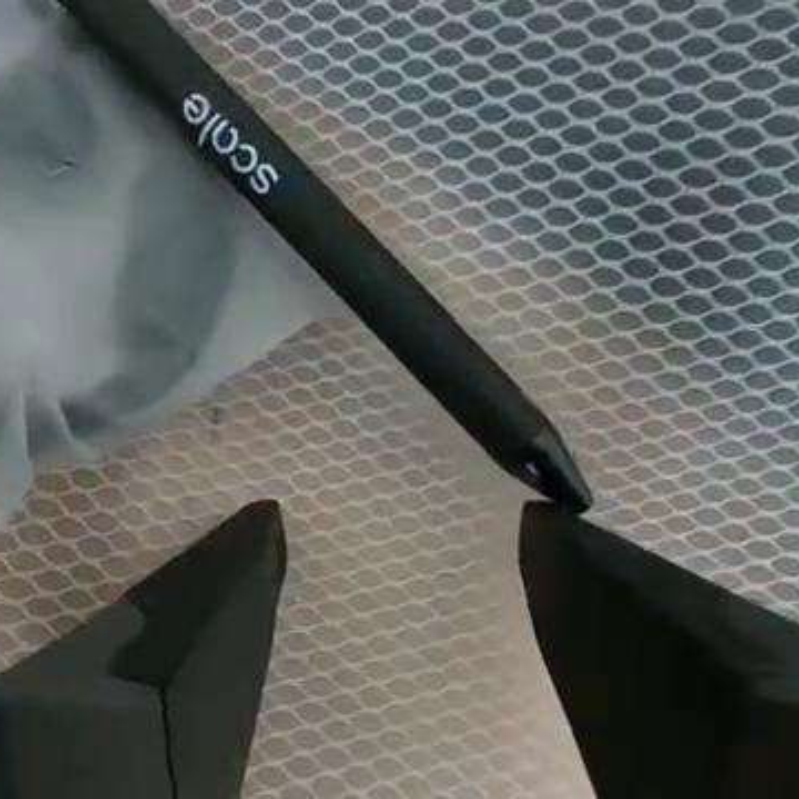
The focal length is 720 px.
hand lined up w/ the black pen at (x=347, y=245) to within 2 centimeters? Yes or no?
No.

